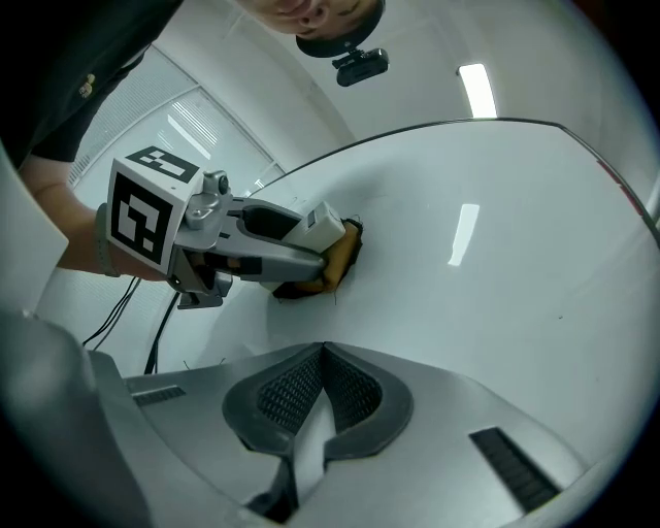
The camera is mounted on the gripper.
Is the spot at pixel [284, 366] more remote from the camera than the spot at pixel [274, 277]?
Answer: Nope
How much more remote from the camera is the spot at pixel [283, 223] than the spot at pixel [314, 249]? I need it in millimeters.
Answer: 30 mm
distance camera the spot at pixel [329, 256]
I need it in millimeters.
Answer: 129 mm
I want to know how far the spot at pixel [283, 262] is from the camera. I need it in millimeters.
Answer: 112 mm
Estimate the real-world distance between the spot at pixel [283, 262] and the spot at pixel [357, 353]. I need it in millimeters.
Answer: 79 mm
